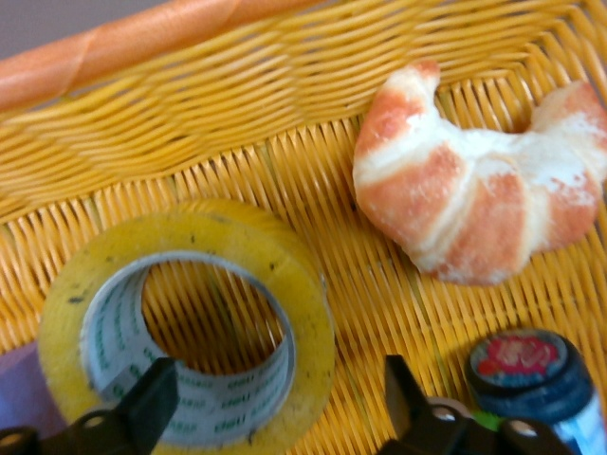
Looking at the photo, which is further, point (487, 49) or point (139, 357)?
point (139, 357)

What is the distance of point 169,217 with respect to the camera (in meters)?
0.130

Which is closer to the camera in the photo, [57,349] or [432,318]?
[57,349]

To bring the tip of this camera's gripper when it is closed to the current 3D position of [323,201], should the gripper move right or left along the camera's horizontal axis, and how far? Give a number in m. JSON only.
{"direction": "right", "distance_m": 0.020}

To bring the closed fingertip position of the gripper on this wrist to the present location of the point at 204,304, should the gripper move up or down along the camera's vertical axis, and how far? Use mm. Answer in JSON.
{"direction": "up", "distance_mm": 21}

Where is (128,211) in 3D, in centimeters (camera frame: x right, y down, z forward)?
(-8.7, -0.8, 17.9)

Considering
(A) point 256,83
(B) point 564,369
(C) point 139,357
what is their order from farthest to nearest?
(C) point 139,357 > (B) point 564,369 > (A) point 256,83

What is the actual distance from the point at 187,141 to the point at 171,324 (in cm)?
9.6

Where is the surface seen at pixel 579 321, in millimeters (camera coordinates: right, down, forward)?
(140, 48, 186)

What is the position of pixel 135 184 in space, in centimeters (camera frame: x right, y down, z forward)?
(-8.2, -2.2, 17.7)

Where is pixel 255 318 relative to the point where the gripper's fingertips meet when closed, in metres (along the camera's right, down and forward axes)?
(-0.015, -0.014, 0.027)

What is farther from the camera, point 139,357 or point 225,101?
point 139,357

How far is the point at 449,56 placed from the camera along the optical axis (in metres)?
0.143

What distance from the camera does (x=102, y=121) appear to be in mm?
125

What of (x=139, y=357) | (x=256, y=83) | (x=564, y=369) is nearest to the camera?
(x=256, y=83)

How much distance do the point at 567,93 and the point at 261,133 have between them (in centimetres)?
12.5

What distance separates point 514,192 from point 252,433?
138mm

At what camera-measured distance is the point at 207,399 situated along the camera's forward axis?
0.175 metres

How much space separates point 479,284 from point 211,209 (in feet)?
0.357

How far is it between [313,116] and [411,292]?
100mm

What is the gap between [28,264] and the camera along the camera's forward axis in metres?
0.182

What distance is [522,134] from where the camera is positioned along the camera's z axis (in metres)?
0.160

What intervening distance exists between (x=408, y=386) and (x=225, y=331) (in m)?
0.103

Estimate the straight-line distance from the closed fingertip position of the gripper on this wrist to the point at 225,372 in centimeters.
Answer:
4.8

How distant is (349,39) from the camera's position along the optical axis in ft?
0.399

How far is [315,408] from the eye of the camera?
5.74 inches

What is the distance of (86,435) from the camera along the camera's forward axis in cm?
9.8
